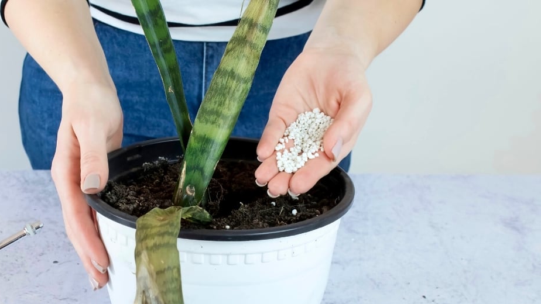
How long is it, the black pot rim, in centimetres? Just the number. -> 21.7
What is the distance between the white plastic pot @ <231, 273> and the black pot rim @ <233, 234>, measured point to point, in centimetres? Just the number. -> 4.3
